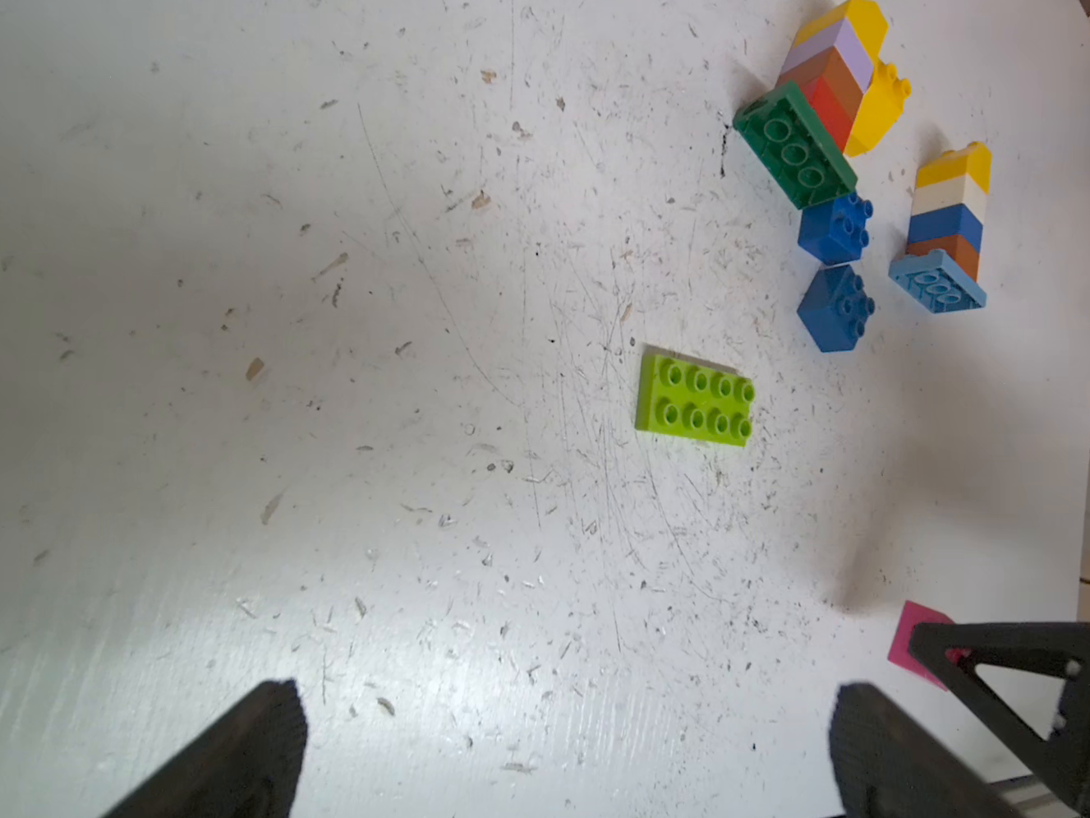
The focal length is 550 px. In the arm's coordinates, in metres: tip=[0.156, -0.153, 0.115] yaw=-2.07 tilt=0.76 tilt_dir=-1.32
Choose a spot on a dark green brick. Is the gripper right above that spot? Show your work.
Dark green brick: at (791, 144)
Going straight down, the gripper lands at: (383, 571)
Error right in the picture ≈ 0.191 m
Error up in the picture ≈ 0.174 m
Picture right, in the arm's axes = (cos(yaw), sin(yaw)) = (cos(-2.07), sin(-2.07)) = (-0.479, -0.878)
Picture up, in the arm's axes = (-sin(yaw), cos(yaw)) = (0.878, -0.479)
Move = error right × picture right + error up × picture up = 0.191 × (-0.479, -0.878) + 0.174 × (0.878, -0.479) = (0.061, -0.251) m
New position = tip + move = (0.156, -0.153) + (0.061, -0.251) = (0.217, -0.404) m
Distance to move = √(0.061² + (-0.251)²) = 0.258 m
Lined up (within 0.02 m)? 0.258 ≥ 0.02, so no
